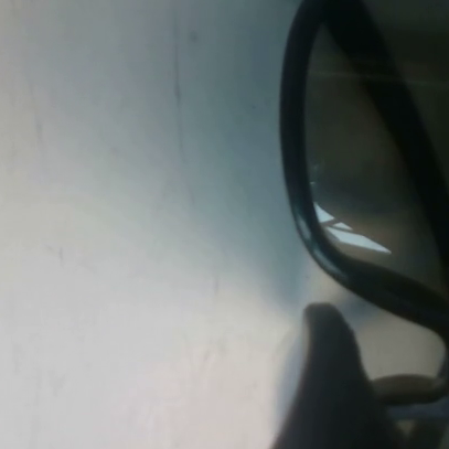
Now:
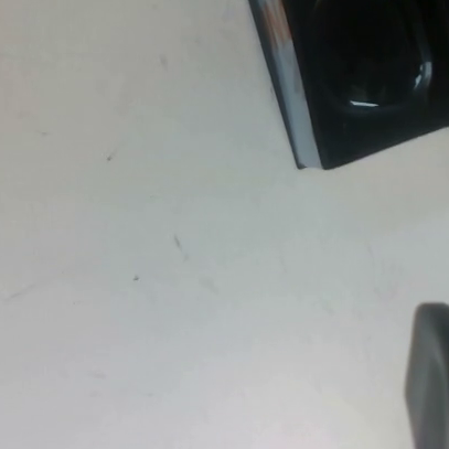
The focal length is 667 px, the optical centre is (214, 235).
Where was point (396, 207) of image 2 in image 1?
out of view
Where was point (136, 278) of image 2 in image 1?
out of view
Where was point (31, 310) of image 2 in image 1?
out of view
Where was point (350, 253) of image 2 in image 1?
out of view
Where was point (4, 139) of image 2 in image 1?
out of view
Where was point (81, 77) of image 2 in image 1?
out of view
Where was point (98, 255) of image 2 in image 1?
out of view
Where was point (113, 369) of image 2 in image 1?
out of view
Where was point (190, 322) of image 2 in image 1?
out of view
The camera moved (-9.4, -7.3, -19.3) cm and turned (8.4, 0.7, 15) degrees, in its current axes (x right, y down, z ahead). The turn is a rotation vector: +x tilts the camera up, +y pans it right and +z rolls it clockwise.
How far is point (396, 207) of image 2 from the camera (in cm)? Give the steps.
In image 1: out of view, so can't triangulate
Depth by eye ≈ 31.5 cm
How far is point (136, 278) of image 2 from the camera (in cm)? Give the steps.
In image 1: out of view, so can't triangulate
Depth by eye ≈ 30.3 cm
